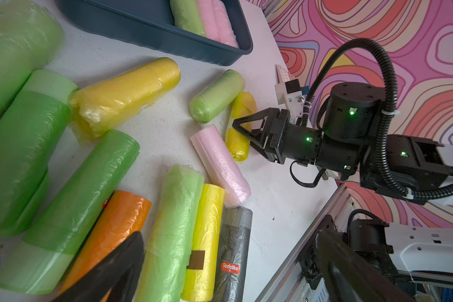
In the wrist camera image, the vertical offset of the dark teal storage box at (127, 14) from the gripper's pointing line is 123 mm up.
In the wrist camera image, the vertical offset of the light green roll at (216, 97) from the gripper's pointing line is 11 mm up.
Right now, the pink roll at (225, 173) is 189 mm from the gripper tips.
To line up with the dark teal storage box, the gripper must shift left.
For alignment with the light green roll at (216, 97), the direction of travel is left.
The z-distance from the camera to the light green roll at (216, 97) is 321 mm.
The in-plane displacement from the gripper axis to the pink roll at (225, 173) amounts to 6 mm left and 83 mm down.
